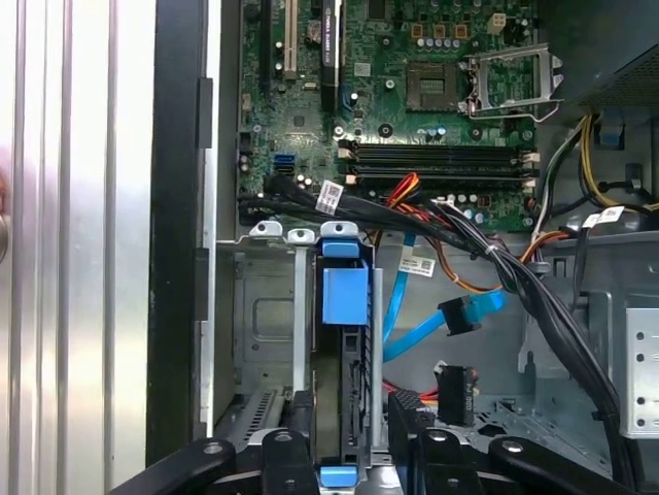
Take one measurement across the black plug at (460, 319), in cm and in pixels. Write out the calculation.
True span ≈ 1.4 cm
Edge pixels: (452, 299), (465, 332)
Span in the image = √((465 - 452)² + (332 - 299)²) = 35 px
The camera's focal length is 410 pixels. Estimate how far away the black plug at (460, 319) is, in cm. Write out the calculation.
Distance = focal length · true span / span in the image = 410 · 1.4 / 35 = 16.4 cm
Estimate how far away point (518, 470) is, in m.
0.10
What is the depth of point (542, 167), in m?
0.34
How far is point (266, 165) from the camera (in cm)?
33.1
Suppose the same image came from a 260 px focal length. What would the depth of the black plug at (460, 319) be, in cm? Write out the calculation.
Distance = focal length · true span / span in the image = 260 · 1.4 / 35 = 10.4 cm
